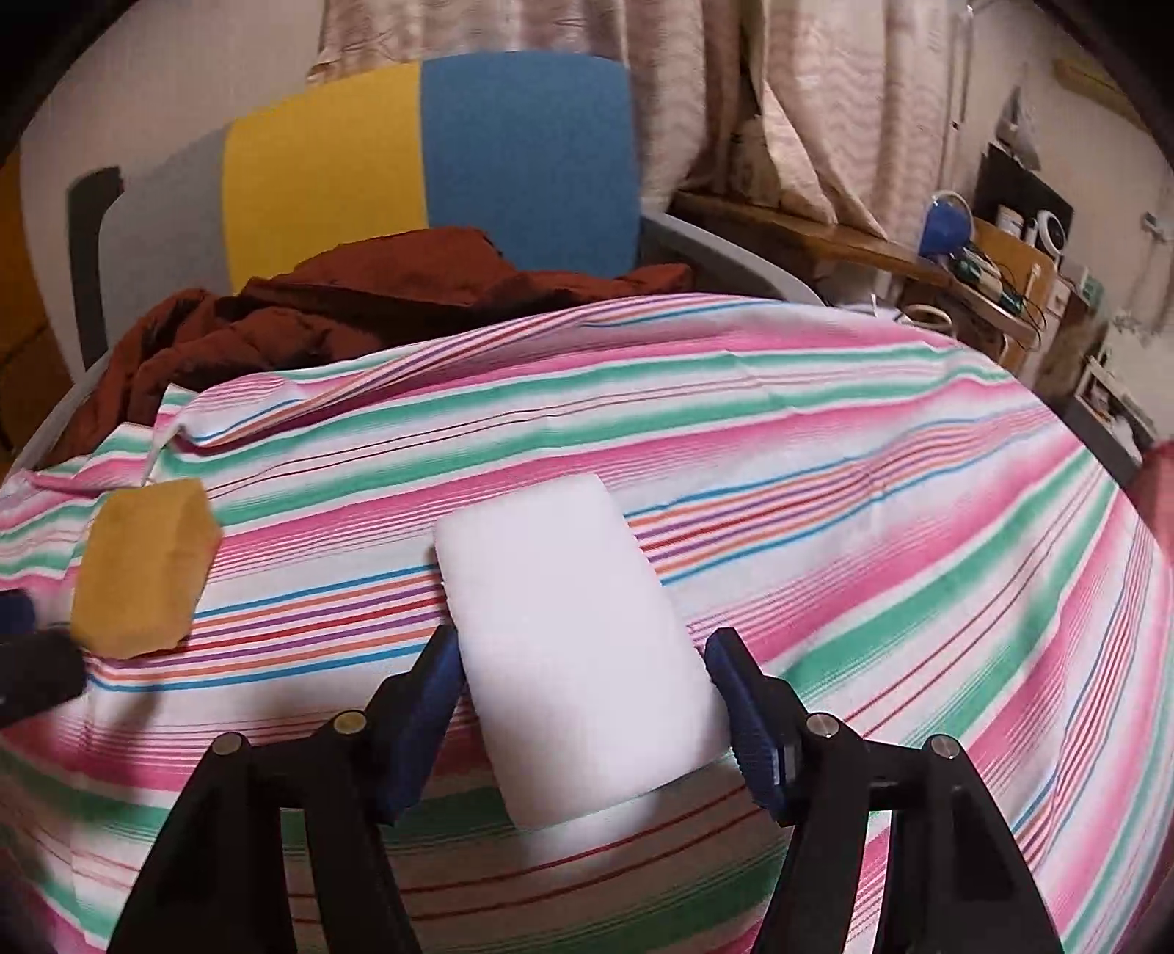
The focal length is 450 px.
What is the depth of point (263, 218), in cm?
49.0
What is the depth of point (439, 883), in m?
0.080
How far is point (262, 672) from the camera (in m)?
0.114
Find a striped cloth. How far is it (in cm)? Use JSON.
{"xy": [841, 488], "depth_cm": 17.7}
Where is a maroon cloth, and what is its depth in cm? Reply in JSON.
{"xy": [368, 296], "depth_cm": 29.6}
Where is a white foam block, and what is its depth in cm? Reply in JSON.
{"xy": [596, 704], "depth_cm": 9.6}
